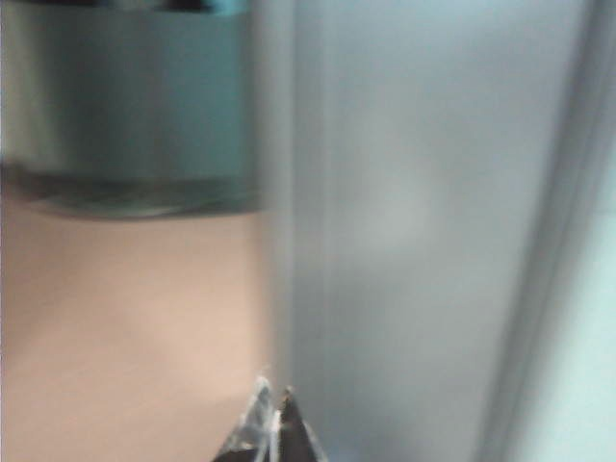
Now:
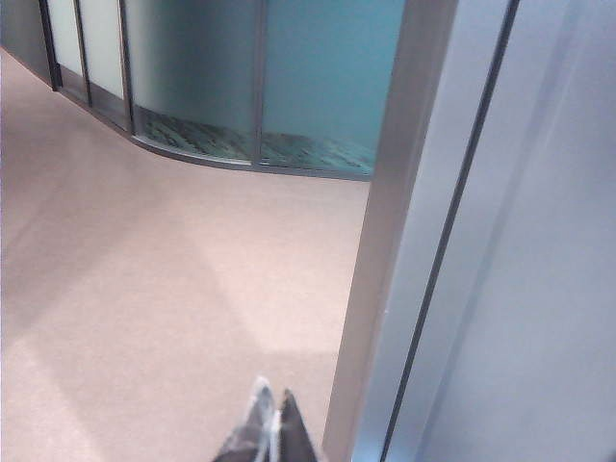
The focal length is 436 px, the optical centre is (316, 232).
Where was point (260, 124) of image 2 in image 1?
[167, 173]
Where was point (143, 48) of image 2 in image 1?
[32, 115]
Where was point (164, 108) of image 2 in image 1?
[62, 171]
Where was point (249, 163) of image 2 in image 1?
[159, 212]
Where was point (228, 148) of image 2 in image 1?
[135, 202]
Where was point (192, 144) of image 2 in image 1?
[99, 204]
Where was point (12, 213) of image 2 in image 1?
out of view
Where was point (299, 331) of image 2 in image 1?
[236, 375]
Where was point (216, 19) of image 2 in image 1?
[104, 80]
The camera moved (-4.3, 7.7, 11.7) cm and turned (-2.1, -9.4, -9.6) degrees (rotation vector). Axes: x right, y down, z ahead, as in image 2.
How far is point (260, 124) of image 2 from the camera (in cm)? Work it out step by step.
In image 1: (167, 173)
Lens distortion: small
Corrected for the turn = (167, 173) rotated by (2.1, 9.4, 9.6) degrees = (255, 142)
Parallax in y = 142 - 124 = 18 px
Pixels from centre = 142 - 232 = -90 px
Depth = (focal length * move down - pixels from centre * move ahead) / parallax = (436 * 7.7 - (-90) * 11.7) / 18 = (3357.2 - (-1053)) / 18 = 4410.2 / 18 = 245.0 cm
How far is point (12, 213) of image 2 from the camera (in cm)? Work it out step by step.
In image 1: out of view, so can't triangulate
Depth: about 182.3 cm
